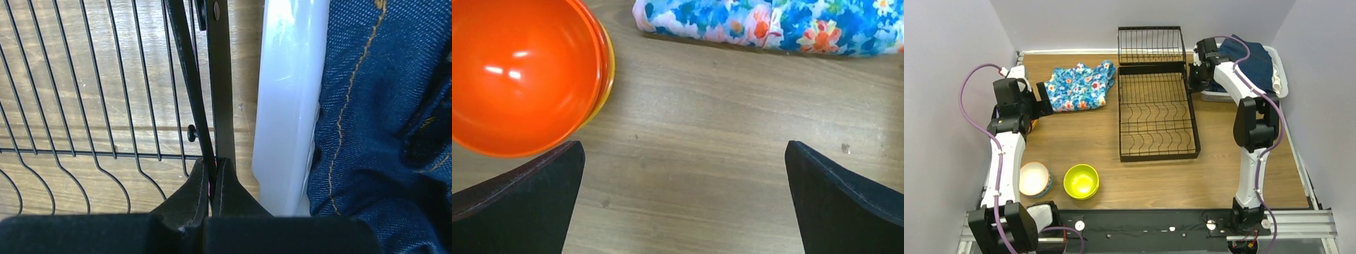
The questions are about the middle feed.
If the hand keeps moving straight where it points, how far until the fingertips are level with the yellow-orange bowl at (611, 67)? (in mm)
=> 109 mm in the pointing direction.
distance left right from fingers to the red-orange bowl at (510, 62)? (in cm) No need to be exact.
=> 12 cm left, more or less.
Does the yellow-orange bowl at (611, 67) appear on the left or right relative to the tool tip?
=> Left for the yellow-orange bowl at (611, 67).
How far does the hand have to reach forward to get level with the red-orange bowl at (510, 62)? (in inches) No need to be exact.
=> 4 in.
